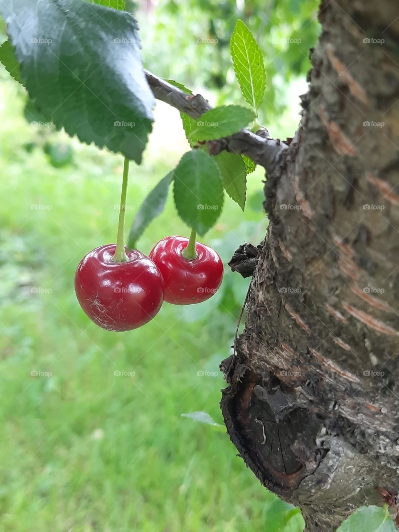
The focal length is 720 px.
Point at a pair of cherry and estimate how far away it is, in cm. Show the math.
Position in the image: (144, 282)
Edge pixels: (77, 296), (222, 265)
Size in the image = sqrt((222 - 77)**2 + (296 - 265)**2) = 148 px
Physical size ~ 4.1 cm
Distance from the camera = focal length * physical size / size in the image = 720 * 4.1 / 148 = 19.9 cm
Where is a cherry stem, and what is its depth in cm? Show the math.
Position in the image: (121, 222)
Edge pixels: (119, 261), (126, 158)
Size in the image = sqrt((126 - 119)**2 + (261 - 158)**2) = 103 px
Physical size ~ 2.8 cm
Distance from the camera = focal length * physical size / size in the image = 720 * 2.8 / 103 = 19.6 cm
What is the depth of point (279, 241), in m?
0.17
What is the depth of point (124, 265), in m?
0.20
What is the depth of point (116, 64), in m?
0.15
